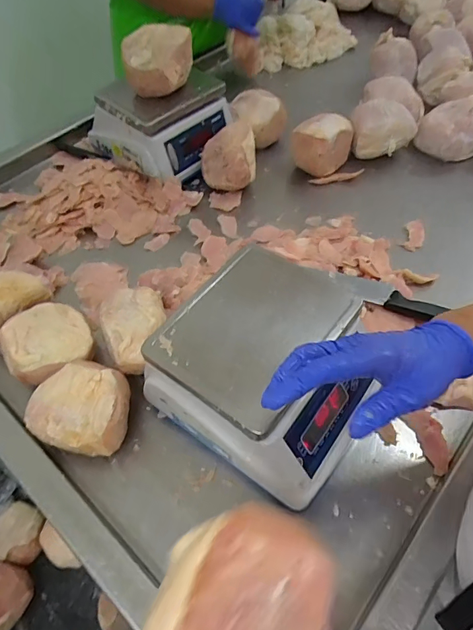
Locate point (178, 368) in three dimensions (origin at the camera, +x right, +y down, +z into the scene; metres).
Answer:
(-0.061, 0.057, 0.445)

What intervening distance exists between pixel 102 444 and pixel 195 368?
0.529ft

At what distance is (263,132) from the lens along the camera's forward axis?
936 millimetres

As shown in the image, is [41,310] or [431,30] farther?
[431,30]

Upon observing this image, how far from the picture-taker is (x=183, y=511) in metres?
0.501

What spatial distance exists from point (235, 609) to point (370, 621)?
0.226m

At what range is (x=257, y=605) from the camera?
9.68 inches

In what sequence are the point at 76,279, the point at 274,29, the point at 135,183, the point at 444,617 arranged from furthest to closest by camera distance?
the point at 274,29 → the point at 135,183 → the point at 76,279 → the point at 444,617

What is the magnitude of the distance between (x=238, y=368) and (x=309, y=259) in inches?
12.29

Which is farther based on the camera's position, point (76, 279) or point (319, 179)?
point (319, 179)

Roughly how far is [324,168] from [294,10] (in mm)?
719

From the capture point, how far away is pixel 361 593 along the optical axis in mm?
437

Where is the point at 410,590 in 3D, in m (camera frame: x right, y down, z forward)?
(0.167, 0.264, 0.401)

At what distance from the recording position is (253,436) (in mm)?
410

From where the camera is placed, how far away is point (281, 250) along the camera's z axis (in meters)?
0.711

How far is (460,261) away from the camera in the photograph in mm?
702

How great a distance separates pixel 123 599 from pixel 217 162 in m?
0.726

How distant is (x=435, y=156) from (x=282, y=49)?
633 millimetres

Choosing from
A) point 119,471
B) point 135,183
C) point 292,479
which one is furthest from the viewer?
point 135,183

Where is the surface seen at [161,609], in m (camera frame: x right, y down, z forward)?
(-0.047, 0.186, 0.264)

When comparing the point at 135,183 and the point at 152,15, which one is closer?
the point at 135,183

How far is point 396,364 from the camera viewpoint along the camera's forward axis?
0.311 m

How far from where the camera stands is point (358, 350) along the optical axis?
31.8 centimetres
